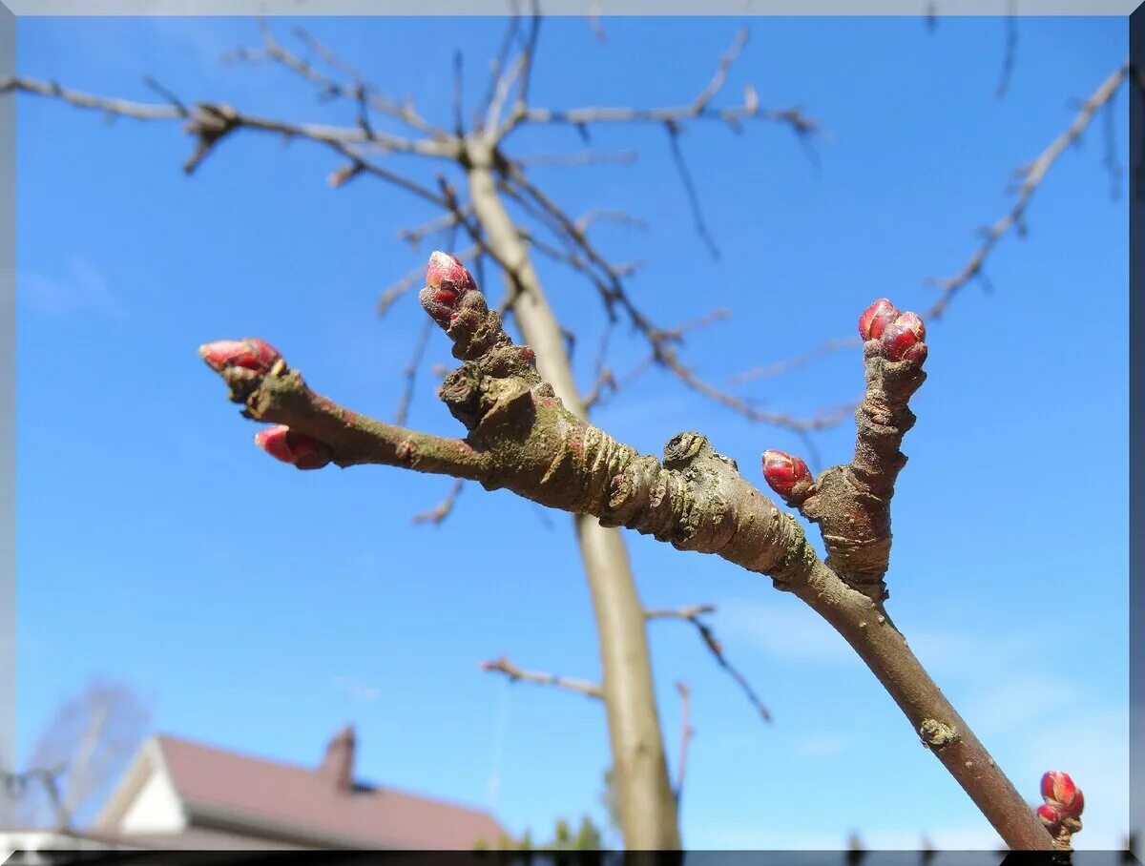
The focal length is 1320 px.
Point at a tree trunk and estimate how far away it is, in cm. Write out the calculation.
Position in the image: (600, 560)
Edge pixels: (480, 154), (669, 846)
Span in the image = sqrt((669 - 480)^2 + (846 - 154)^2) = 717 px
Actual span: about 110.0 cm
Depth = focal length * actual span / span in the image = 1320 * 110.0 / 717 = 202.5 cm
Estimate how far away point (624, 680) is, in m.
1.97
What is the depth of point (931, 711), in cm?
106.9
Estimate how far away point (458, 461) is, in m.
0.97
